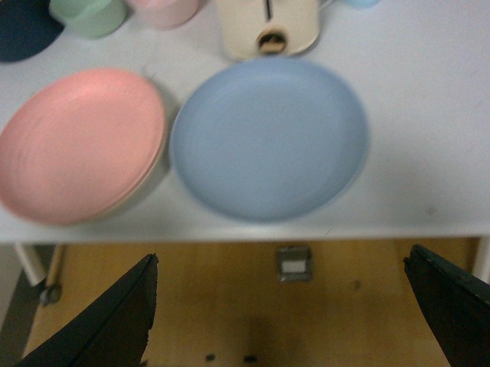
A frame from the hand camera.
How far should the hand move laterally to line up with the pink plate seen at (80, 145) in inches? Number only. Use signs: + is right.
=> -9.0
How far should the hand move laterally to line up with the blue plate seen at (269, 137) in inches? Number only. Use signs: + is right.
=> 0.8
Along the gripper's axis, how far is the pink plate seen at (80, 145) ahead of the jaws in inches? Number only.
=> 11.9
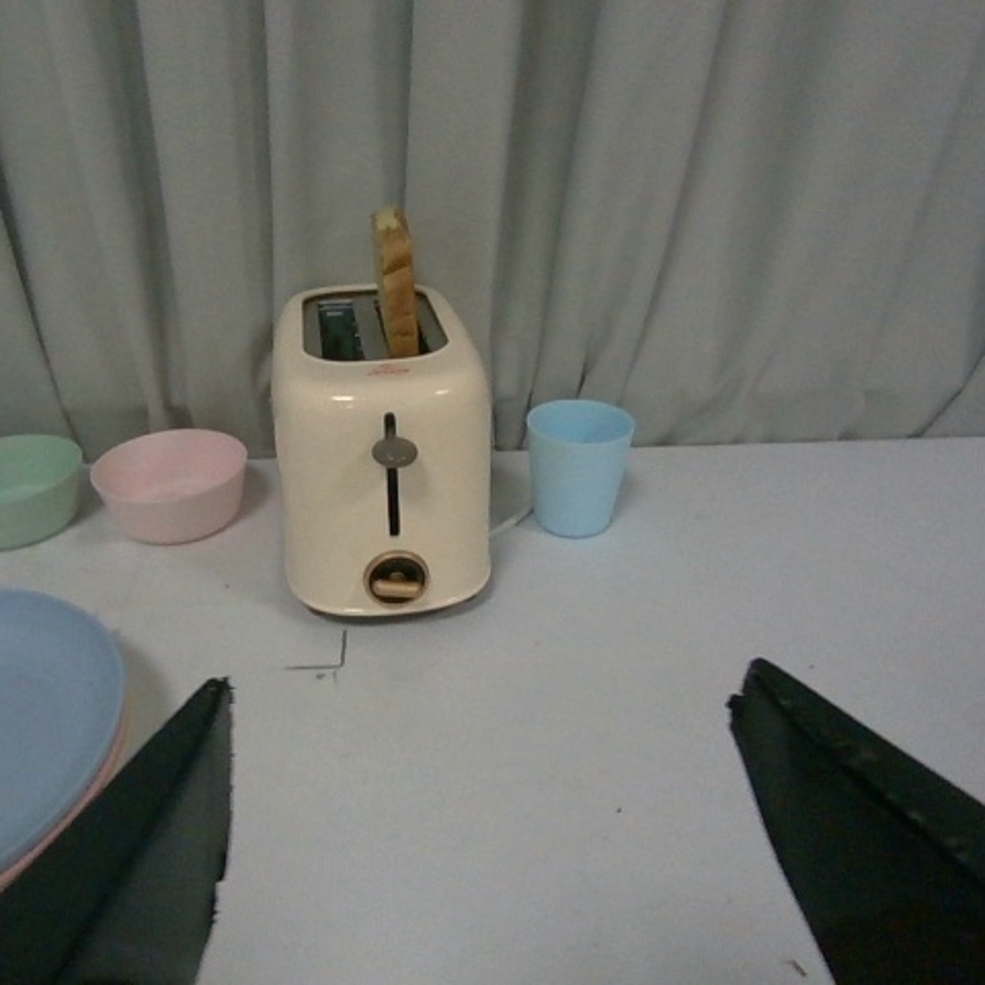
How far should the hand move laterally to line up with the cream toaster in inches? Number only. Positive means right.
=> -0.3
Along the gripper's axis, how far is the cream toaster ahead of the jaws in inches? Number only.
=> 12.8
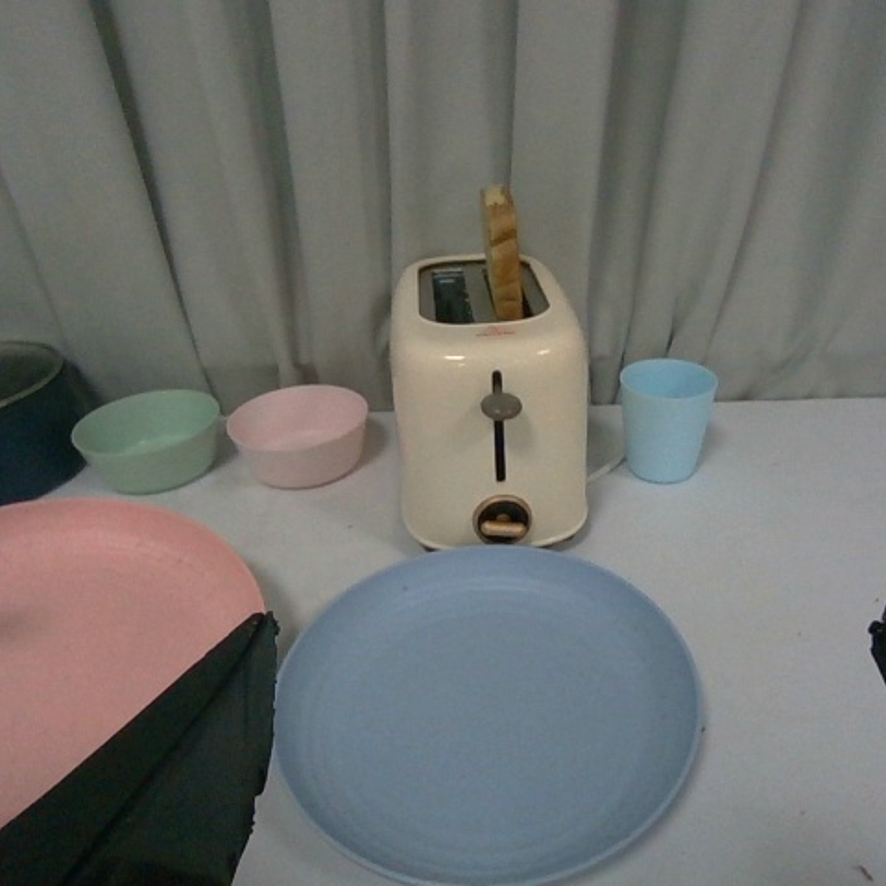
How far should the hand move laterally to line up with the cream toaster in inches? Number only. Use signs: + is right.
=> -0.3
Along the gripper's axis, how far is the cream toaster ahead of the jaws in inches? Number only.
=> 13.3
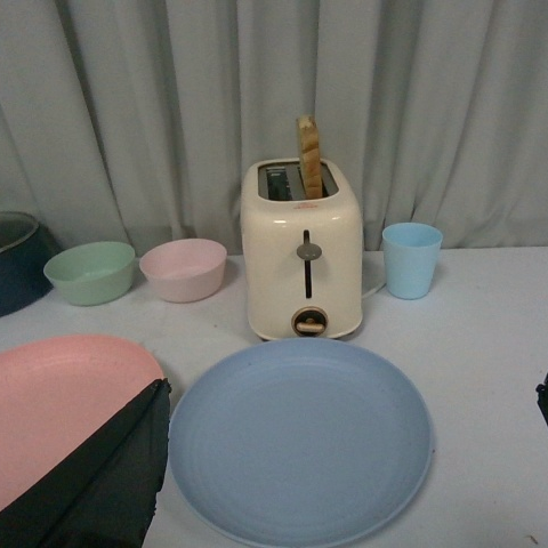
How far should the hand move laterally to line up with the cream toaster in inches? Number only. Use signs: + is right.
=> -0.3
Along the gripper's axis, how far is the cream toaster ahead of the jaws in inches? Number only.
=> 13.3
